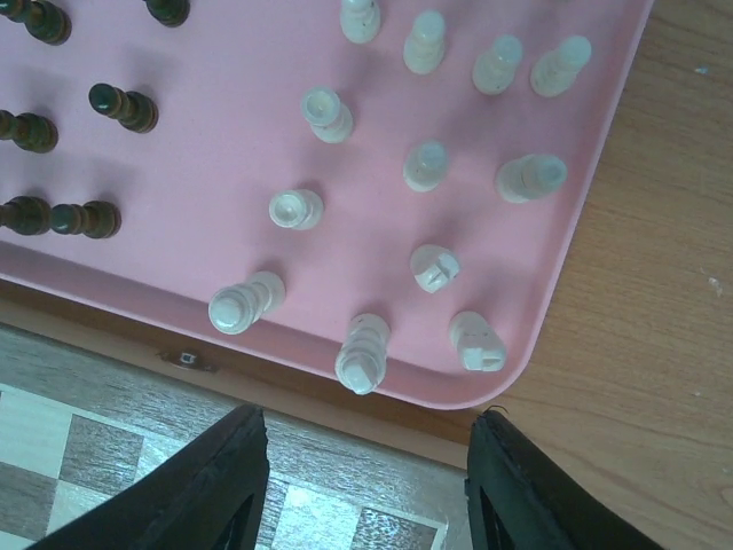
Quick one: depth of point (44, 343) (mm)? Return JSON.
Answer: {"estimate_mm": 177}
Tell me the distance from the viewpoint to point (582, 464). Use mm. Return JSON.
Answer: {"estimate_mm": 195}
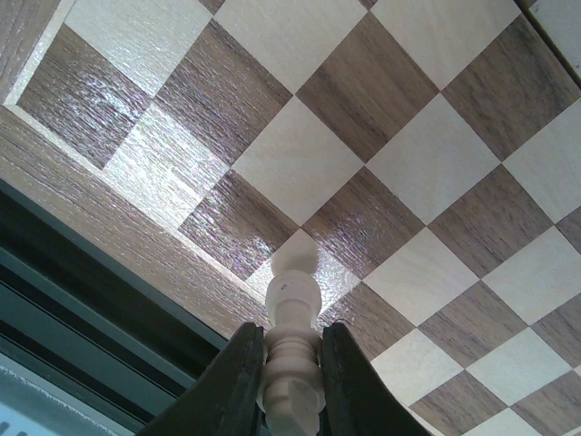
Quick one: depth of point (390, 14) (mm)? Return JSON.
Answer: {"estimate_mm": 96}
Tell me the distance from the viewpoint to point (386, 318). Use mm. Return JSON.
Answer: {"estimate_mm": 135}
